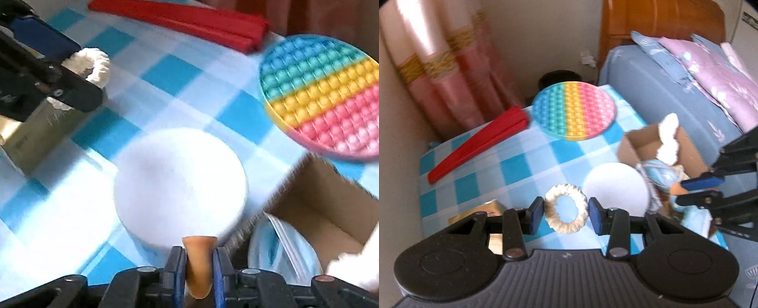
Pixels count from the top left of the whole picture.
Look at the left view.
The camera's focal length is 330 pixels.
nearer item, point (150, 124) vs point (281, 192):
point (281, 192)
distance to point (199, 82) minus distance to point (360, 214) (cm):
14
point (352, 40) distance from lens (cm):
98
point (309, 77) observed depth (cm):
39
